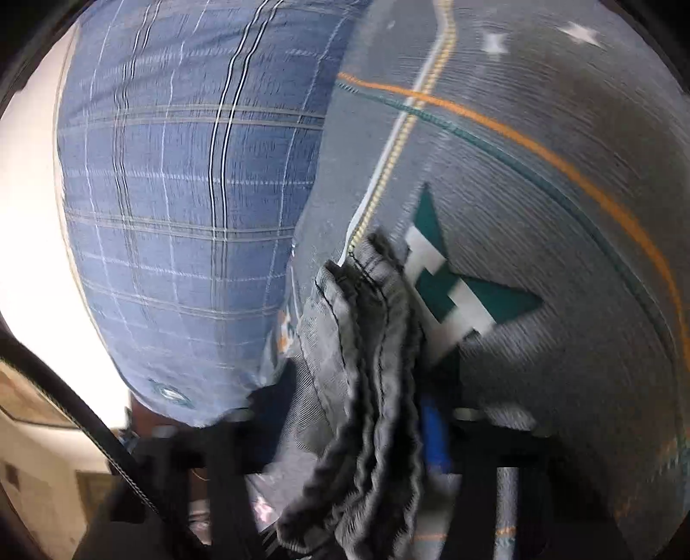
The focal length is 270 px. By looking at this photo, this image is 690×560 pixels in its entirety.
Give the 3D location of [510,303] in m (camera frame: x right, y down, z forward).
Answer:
(0.061, 0.003, 0.089)

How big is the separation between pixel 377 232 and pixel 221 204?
0.241m

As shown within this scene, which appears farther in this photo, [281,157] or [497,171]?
[281,157]

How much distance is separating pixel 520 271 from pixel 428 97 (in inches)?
3.91

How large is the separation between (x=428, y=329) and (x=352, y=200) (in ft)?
0.360

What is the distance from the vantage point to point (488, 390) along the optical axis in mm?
98

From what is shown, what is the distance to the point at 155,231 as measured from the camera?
11.94 inches

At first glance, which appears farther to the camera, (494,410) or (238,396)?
(238,396)

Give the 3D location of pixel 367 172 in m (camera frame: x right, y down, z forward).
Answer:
(0.011, -0.083, 0.166)

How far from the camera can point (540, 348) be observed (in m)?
0.077

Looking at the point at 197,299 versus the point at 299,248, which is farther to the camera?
the point at 197,299

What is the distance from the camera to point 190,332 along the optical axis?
0.444 m

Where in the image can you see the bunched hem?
(370, 366)

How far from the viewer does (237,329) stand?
1.501ft

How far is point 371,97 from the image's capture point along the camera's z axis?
159 mm

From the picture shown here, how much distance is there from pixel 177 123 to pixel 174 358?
0.489m

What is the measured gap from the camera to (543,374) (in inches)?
2.97

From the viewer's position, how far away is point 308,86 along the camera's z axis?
0.218 metres
